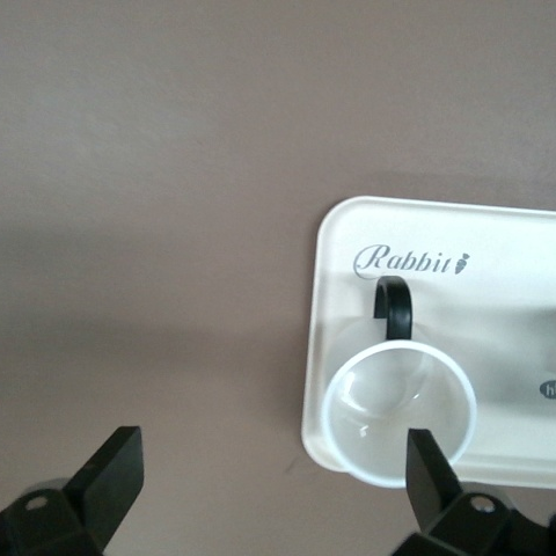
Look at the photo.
the cup located at 395,385 lateral side vs the fingertips: right
the tray located at 500,278 lateral side vs the fingertips: right
the handle located at 393,306 lateral side vs the fingertips: right
the handle located at 393,306 above/below tool axis (wrist cam) (mm; positive means down): -38
the tray located at 500,278 vertical offset from gripper line, end-effector frame (mm; use signs: + is down): -50
forward distance from fingertips along the gripper's axis to the handle located at 393,306 (mm): 114
